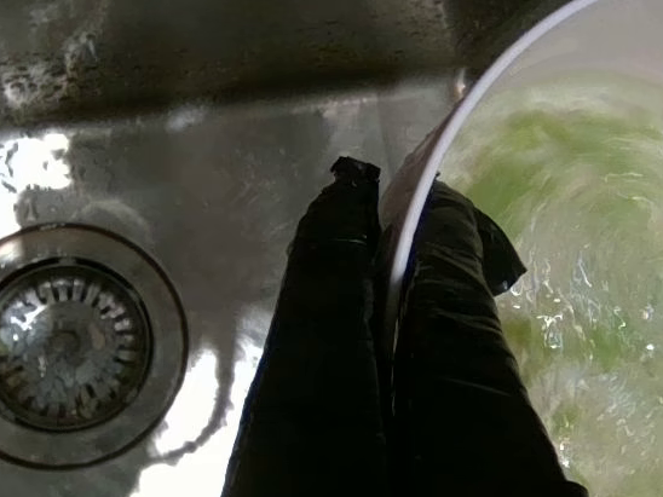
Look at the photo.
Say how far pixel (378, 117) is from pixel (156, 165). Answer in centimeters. Around 11.7 cm.
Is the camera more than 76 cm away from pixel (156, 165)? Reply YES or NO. NO.
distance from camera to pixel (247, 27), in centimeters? Around 31.2 cm.
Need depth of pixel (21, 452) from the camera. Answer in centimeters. Around 36.4 cm.
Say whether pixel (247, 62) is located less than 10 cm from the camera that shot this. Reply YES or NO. NO.
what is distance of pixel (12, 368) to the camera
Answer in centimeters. Around 36.7 cm.
